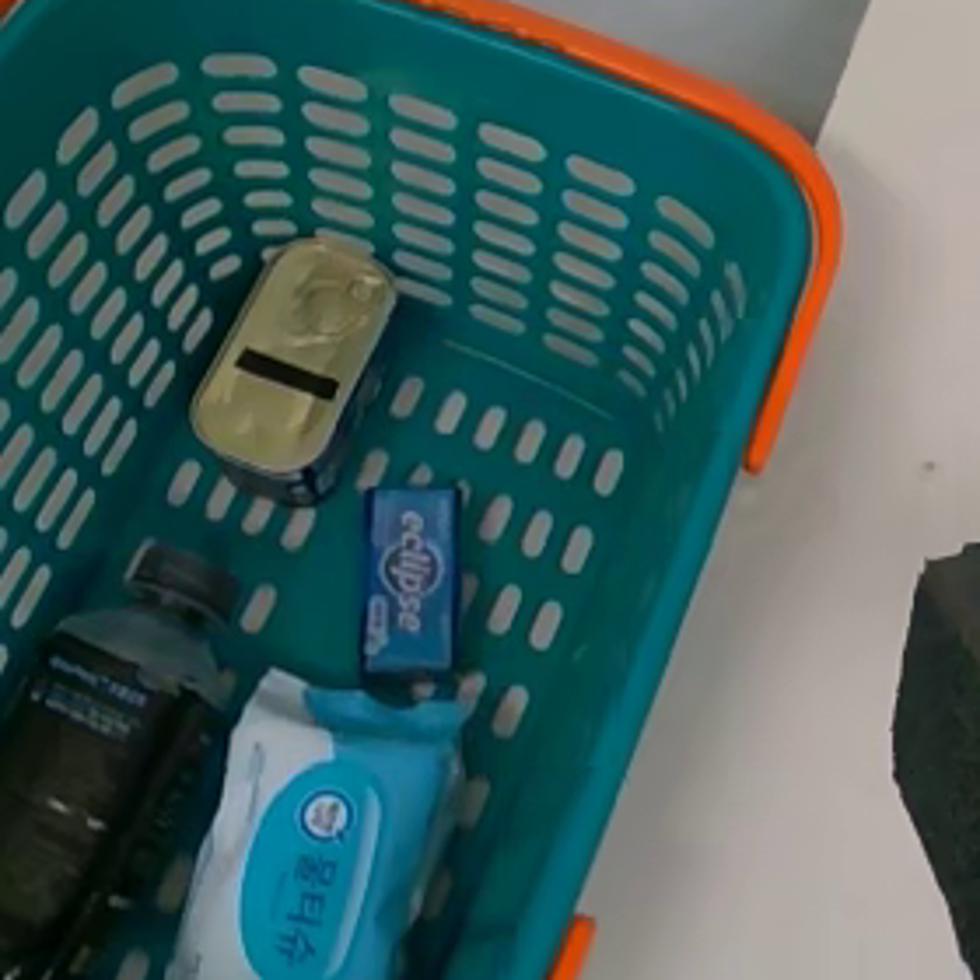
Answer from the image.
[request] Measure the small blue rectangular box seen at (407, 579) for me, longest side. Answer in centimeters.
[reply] 7.7 cm
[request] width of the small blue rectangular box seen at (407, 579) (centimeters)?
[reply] 3.5 cm
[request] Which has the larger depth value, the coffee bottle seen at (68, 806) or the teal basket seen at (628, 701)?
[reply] the coffee bottle
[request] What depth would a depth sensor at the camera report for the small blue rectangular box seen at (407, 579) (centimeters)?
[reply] 53.2 cm
